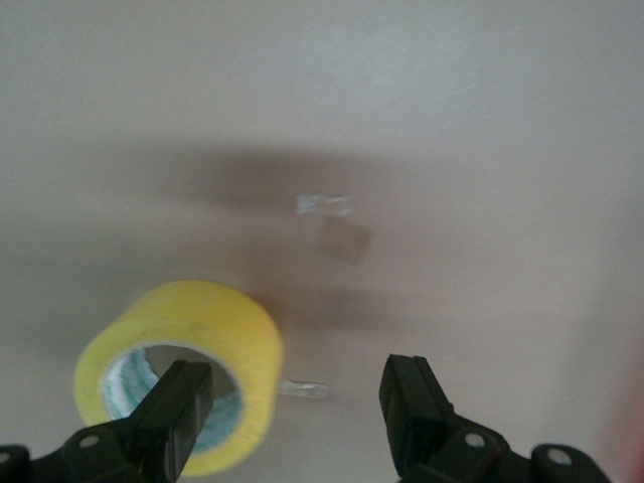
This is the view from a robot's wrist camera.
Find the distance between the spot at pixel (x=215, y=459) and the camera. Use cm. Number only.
21.3
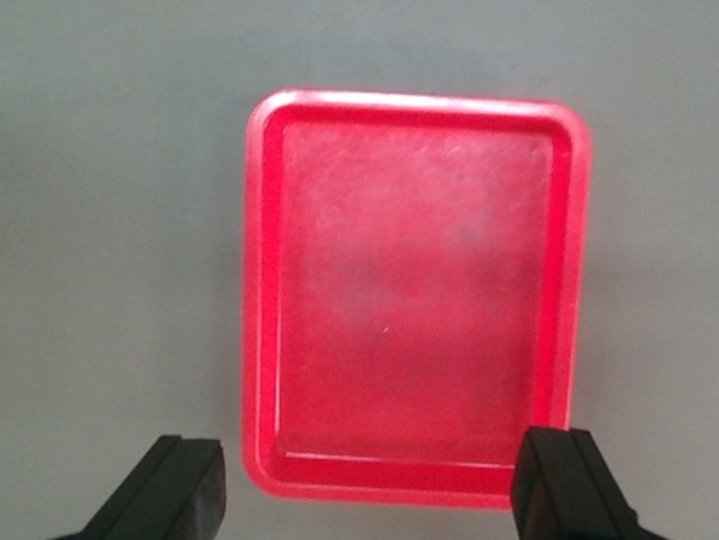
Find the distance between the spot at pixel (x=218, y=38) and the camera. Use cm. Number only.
53.5
